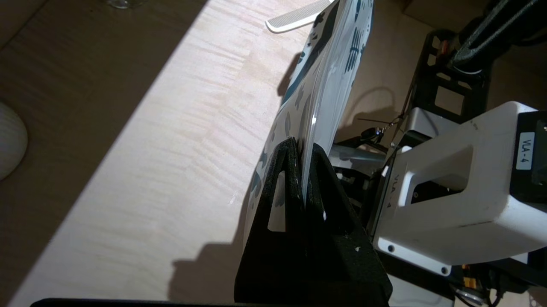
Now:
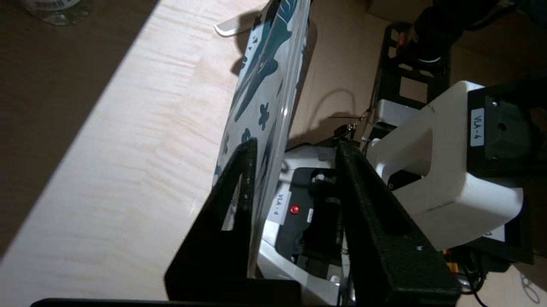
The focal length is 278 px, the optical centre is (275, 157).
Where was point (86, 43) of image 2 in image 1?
[144, 28]
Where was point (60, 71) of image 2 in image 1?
[118, 54]
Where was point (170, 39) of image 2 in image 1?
[222, 31]
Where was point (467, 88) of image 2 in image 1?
[518, 109]
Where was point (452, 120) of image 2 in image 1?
[497, 140]
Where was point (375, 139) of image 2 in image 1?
[406, 146]
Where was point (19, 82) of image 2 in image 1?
[82, 61]
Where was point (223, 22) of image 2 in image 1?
[274, 18]
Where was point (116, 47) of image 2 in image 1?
[171, 34]
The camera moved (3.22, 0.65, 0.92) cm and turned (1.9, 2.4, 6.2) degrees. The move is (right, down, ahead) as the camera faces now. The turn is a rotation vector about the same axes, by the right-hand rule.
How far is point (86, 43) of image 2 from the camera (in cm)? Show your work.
Same point in image 1: (144, 28)
Lens distortion: small
Without the rotation = (144, 28) rotated by (-1.9, -2.4, -6.2) degrees = (119, 52)
Parallax in x = 119 − 86 = 33 px
Pixels from centre = 119 − 275 = -156 px
Depth = (focal length × move right − pixels from centre × move ahead) ÷ parallax = (278 × 3.22 − (-156) × 0.92) ÷ 33 = (895.16 − (-143.52)) ÷ 33 = 1038.68 ÷ 33 = 31.5 cm
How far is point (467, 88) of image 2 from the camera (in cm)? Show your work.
Same point in image 1: (518, 109)
Lens distortion: small
Without the rotation = (518, 109) rotated by (-1.9, -2.4, -6.2) degrees = (491, 96)
Parallax in x = 491 − 467 = 24 px
Pixels from centre = 491 − 275 = 216 px
Depth = (focal length × move right − pixels from centre × move ahead) ÷ parallax = (278 × 3.22 − 216 × 0.92) ÷ 24 = (895.16 − 198.72) ÷ 24 = 696.44 ÷ 24 = 29.0 cm
